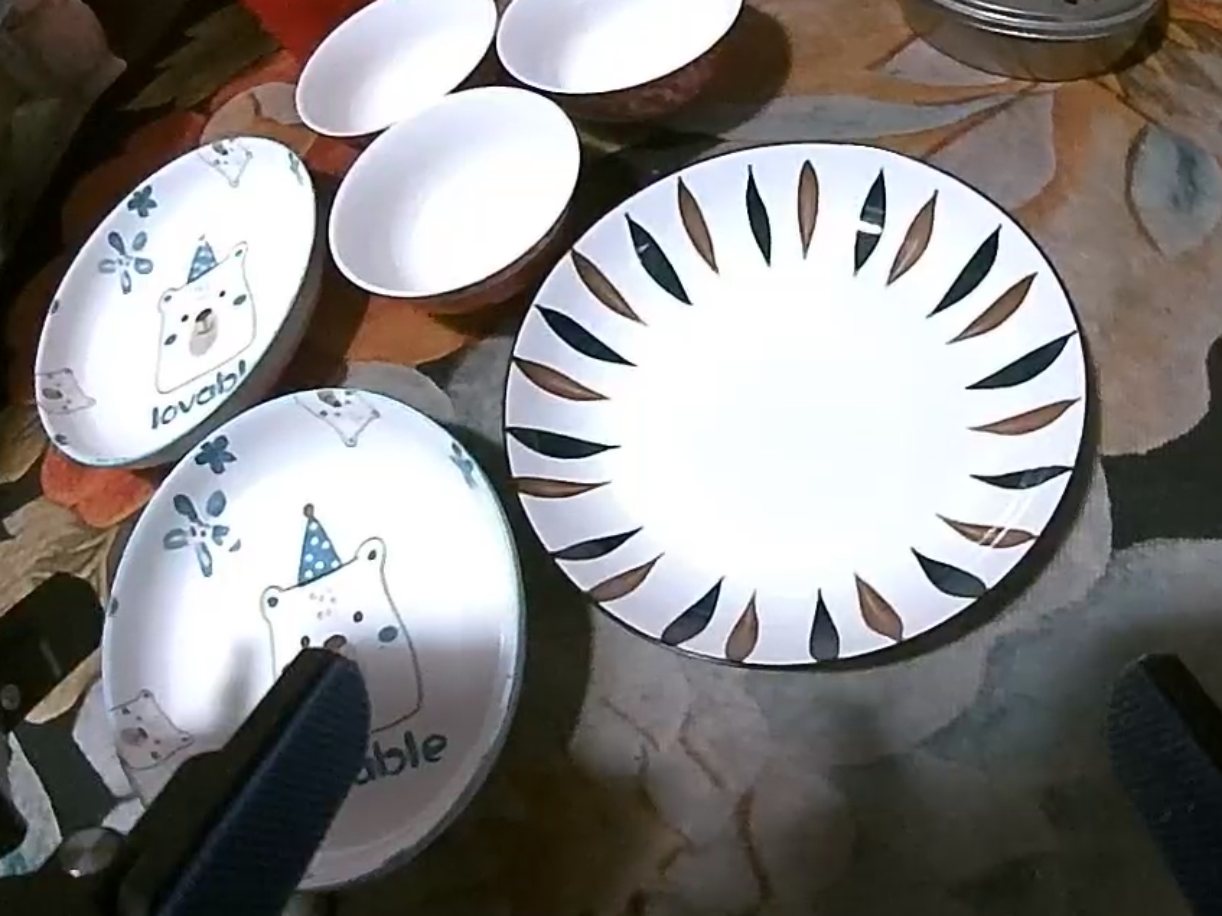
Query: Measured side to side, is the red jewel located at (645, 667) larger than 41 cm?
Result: I can't find the red jewel in this picture.
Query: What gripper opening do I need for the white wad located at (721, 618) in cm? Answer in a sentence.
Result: I can't see the white wad here.
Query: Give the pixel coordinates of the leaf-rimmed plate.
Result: (798, 401)
